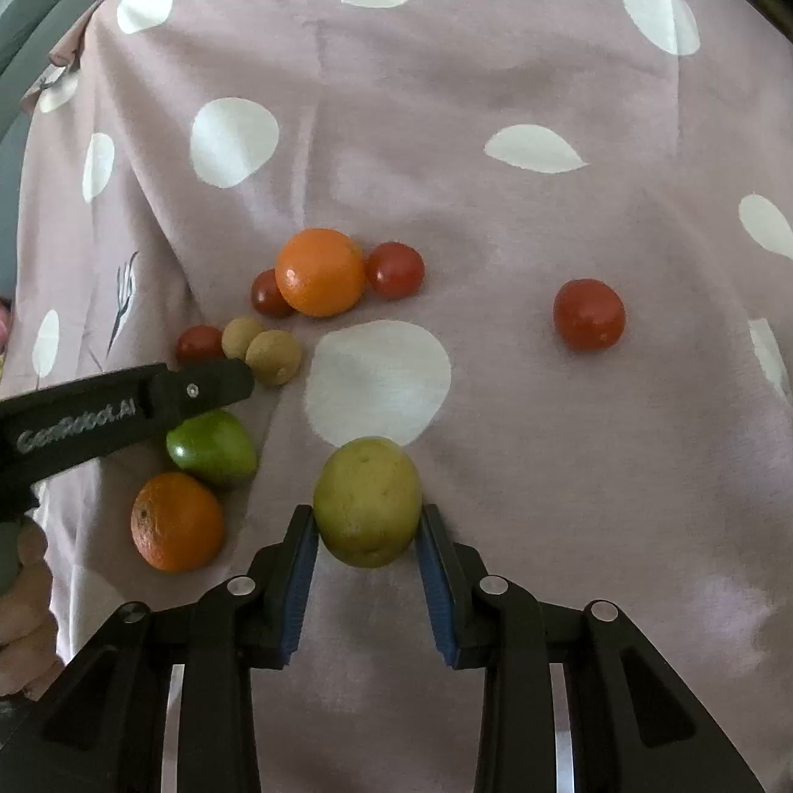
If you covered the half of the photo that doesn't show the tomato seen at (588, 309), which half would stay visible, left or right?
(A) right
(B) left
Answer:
A
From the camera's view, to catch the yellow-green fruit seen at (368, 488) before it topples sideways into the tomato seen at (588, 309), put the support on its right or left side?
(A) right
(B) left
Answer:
A
